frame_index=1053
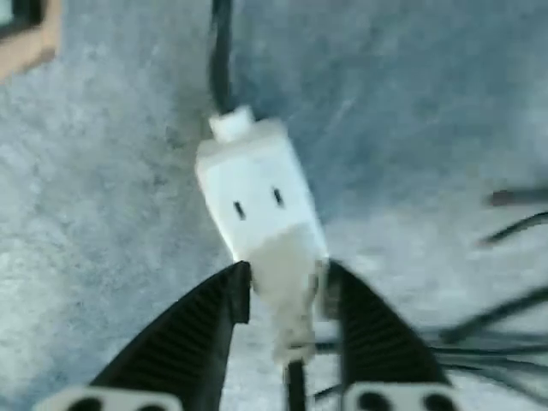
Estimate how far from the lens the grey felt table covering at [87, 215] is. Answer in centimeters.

approx. 13.8 cm

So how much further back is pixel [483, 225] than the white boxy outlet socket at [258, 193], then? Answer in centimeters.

approx. 2.5 cm

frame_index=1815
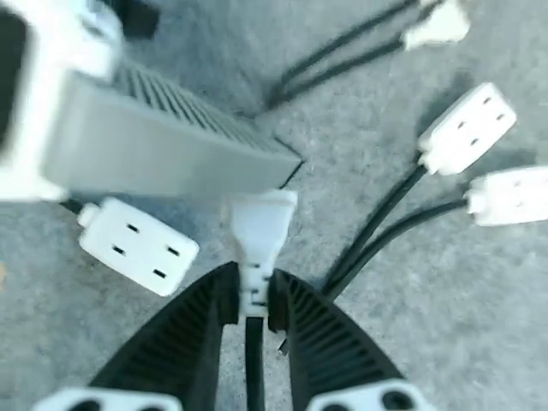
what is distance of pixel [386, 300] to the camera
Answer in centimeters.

approx. 22.2 cm

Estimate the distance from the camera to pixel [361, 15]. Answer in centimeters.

approx. 24.7 cm

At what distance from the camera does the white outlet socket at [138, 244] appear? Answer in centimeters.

approx. 18.8 cm

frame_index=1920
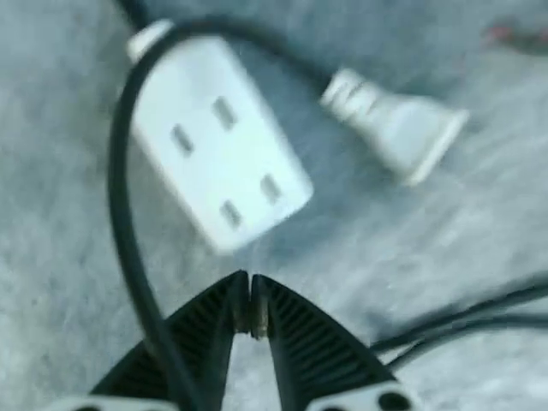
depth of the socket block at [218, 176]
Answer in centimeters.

approx. 10.7 cm

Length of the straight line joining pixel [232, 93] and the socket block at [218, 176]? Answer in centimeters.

approx. 2.3 cm

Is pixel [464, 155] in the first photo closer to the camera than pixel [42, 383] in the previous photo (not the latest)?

yes

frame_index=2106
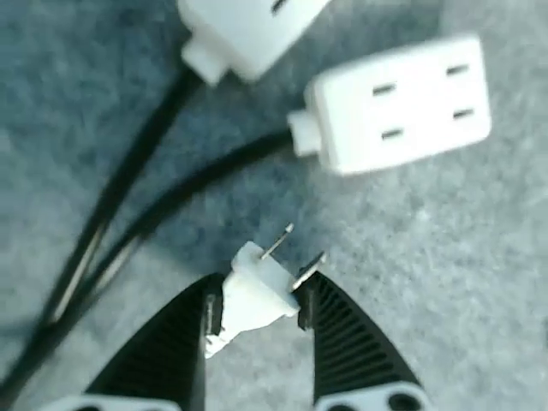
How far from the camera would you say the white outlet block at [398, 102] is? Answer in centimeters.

approx. 11.0 cm

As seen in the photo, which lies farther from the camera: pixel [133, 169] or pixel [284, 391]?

pixel [284, 391]

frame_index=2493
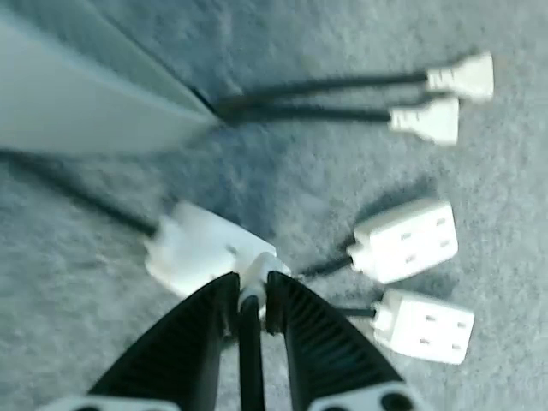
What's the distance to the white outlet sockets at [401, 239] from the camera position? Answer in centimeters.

approx. 18.9 cm

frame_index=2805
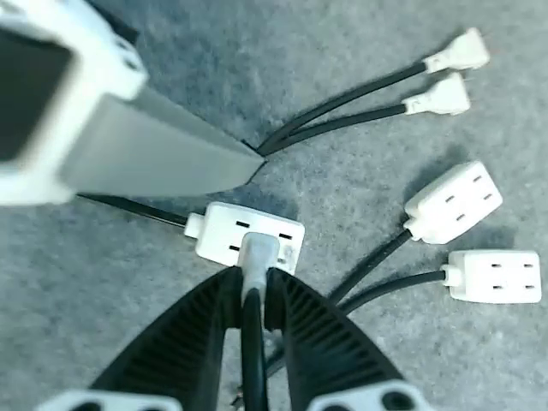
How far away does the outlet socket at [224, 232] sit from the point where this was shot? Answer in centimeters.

approx. 19.2 cm

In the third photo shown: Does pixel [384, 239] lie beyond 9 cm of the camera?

yes

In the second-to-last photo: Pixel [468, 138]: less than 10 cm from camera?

no

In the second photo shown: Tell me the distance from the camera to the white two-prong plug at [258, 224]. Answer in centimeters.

approx. 12.7 cm

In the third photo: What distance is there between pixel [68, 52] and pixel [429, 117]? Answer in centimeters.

approx. 10.5 cm

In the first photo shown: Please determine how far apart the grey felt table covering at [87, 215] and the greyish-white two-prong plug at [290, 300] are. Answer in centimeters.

approx. 7.8 cm

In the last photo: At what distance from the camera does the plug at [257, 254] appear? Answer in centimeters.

approx. 14.0 cm

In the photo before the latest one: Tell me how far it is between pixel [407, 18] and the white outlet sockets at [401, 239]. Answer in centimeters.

approx. 10.5 cm

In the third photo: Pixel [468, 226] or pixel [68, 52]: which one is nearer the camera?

pixel [68, 52]

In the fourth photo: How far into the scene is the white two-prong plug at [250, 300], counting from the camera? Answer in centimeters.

approx. 11.3 cm

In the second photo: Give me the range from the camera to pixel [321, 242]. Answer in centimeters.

approx. 22.1 cm

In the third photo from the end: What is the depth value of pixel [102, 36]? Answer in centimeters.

approx. 11.1 cm

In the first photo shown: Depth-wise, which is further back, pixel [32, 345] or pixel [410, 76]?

pixel [32, 345]

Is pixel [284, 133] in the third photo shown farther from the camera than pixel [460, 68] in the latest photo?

no

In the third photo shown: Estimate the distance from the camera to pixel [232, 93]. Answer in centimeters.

approx. 10.3 cm

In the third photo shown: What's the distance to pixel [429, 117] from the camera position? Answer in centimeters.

approx. 12.0 cm

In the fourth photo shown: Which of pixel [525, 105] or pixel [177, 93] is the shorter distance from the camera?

pixel [177, 93]

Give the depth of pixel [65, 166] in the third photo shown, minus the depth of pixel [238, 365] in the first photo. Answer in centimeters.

-5.9 cm

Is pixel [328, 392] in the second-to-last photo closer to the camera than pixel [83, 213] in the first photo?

yes

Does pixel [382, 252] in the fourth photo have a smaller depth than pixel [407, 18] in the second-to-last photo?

yes

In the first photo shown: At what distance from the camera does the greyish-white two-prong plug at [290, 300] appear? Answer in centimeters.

approx. 12.9 cm

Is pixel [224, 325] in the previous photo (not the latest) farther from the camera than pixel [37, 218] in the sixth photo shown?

no

